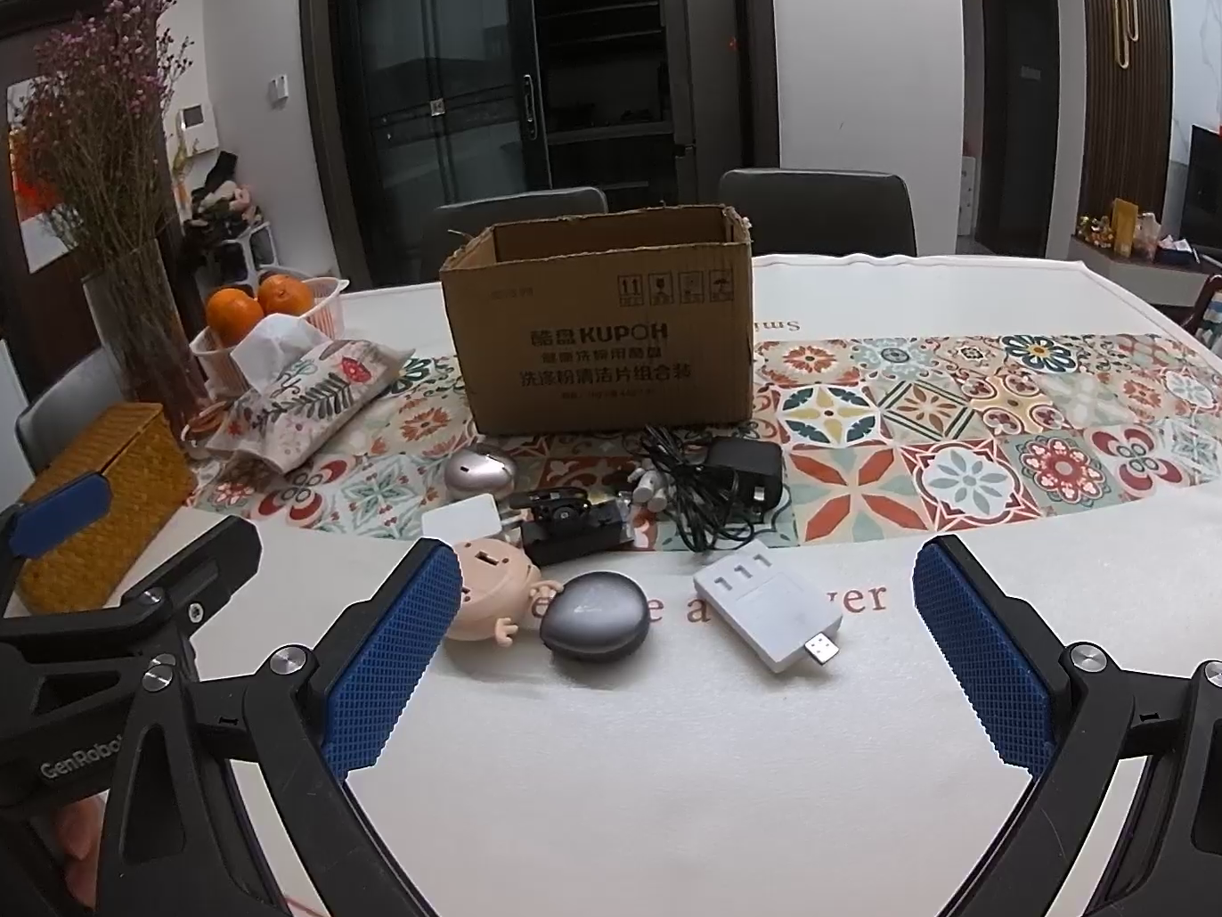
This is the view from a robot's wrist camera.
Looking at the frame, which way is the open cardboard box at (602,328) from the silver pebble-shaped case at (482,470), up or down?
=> up
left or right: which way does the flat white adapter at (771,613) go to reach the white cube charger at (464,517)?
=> left
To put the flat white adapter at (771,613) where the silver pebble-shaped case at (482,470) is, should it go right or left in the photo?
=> left
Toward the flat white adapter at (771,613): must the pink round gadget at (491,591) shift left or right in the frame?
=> right
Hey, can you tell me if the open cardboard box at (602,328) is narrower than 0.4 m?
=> Yes
